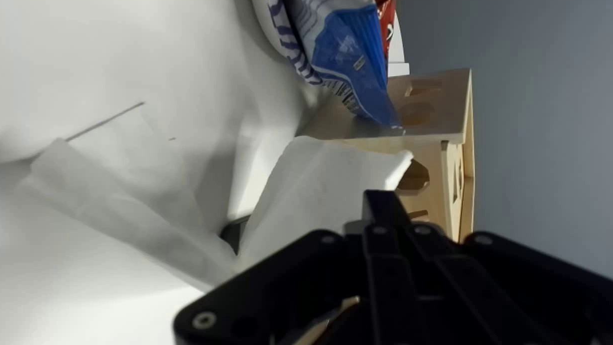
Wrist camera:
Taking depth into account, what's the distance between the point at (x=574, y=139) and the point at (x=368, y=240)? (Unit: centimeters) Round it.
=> 110 cm
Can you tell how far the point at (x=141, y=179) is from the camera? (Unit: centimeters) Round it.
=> 18 cm
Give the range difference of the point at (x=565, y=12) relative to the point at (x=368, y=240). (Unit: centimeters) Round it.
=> 74 cm
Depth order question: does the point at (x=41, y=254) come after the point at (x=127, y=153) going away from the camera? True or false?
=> false
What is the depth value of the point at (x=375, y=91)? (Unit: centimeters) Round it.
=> 24 cm
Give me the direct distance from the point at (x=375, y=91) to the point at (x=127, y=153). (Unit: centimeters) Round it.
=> 15 cm
